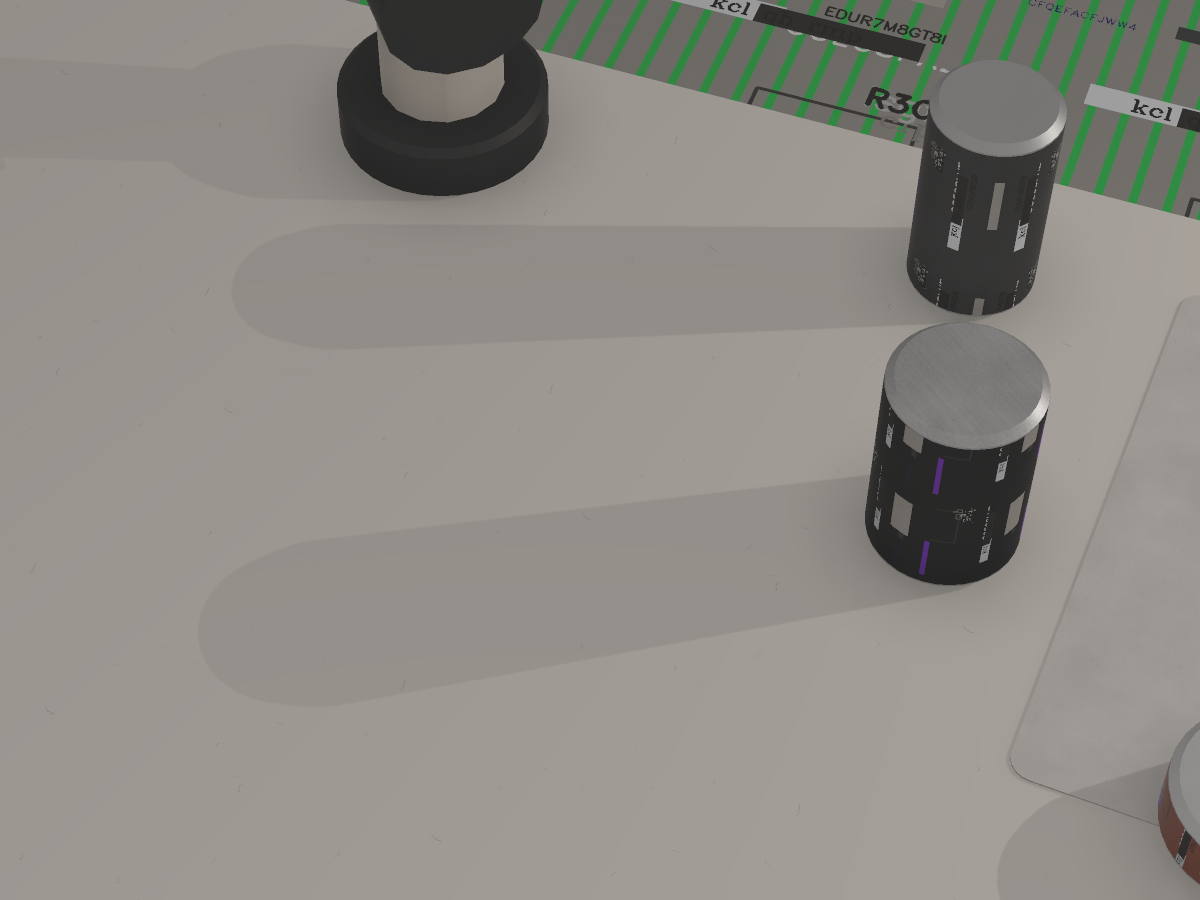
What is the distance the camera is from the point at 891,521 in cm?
121.3

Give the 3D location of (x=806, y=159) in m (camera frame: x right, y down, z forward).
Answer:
(0.111, -0.156, 1.411)

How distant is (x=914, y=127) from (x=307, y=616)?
49.75 inches

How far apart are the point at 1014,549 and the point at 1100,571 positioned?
42 millimetres

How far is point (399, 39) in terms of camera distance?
51.30 inches

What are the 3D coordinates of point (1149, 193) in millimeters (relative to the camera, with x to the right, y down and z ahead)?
(481, -225, 2306)

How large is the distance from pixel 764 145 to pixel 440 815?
0.447 m

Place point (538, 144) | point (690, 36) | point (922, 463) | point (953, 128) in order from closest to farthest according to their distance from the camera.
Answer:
point (922, 463) → point (953, 128) → point (538, 144) → point (690, 36)

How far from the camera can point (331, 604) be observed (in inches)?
48.22

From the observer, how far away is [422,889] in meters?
1.131

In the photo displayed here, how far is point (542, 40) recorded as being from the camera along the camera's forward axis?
7.955 feet

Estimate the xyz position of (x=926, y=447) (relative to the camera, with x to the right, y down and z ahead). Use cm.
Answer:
(14.4, -0.1, 115.8)

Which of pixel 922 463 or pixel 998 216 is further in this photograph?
pixel 998 216

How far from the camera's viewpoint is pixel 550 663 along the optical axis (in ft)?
3.953

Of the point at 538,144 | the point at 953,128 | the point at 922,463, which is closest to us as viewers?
the point at 922,463

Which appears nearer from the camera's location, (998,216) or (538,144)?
(998,216)

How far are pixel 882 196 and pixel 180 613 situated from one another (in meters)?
0.439

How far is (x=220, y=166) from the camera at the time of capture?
1.405 m

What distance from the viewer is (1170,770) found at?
1133mm

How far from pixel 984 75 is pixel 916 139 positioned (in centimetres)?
107.9

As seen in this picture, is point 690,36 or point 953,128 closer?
point 953,128

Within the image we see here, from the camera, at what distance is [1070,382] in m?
1.314

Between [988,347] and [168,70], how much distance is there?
51.9 centimetres
